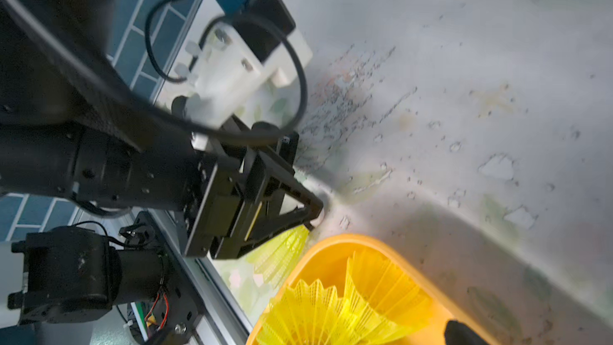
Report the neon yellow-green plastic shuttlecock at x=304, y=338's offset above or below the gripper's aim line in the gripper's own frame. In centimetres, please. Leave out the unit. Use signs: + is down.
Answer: 10.3
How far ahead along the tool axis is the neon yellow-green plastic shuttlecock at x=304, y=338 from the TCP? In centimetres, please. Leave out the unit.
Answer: 7.2
